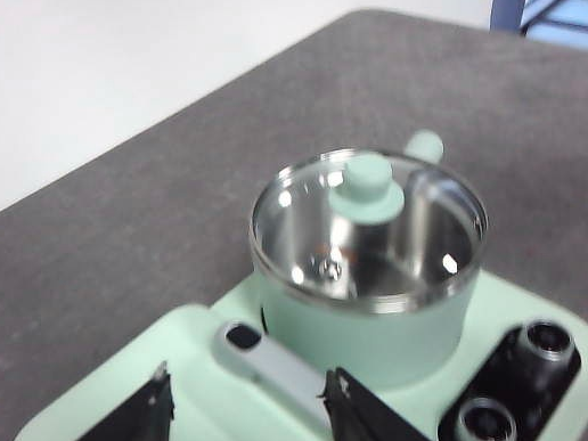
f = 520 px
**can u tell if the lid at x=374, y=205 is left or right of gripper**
Right

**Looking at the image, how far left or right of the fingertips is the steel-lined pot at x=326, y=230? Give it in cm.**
Right by 5.9 cm

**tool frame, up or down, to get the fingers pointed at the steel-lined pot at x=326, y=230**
Down

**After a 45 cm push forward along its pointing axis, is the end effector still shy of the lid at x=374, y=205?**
No

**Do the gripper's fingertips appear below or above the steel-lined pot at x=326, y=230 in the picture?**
Below

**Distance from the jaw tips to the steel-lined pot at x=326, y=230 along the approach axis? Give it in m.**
Approx. 0.285 m

